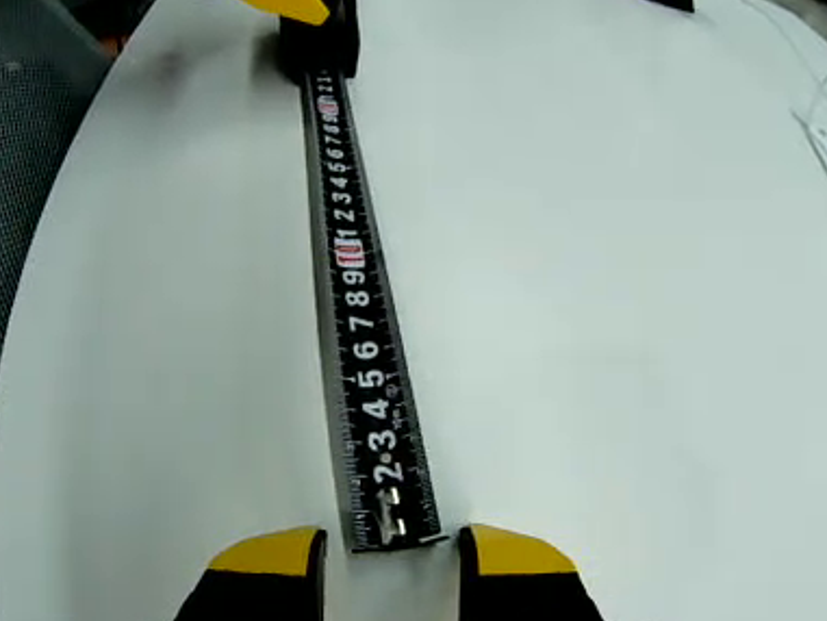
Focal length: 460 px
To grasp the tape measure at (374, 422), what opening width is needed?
Roughly 2.6 cm
